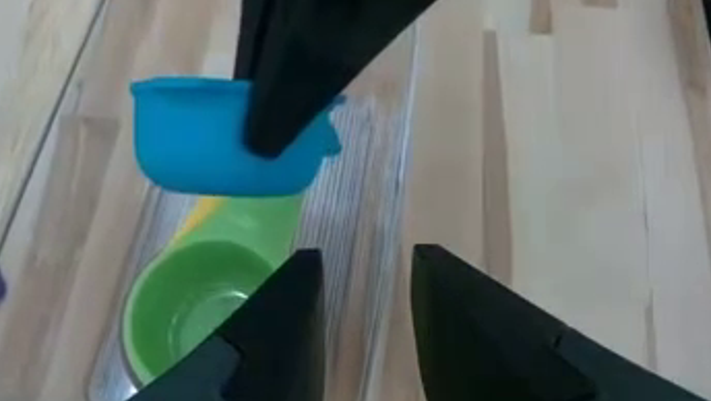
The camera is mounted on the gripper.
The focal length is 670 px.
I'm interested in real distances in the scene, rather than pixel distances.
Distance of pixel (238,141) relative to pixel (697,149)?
Close to 32.1 cm.

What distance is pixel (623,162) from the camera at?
Roughly 40.3 cm.

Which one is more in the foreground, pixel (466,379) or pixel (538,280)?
That would be pixel (466,379).

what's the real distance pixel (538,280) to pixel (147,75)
Somewhere around 26.9 cm.

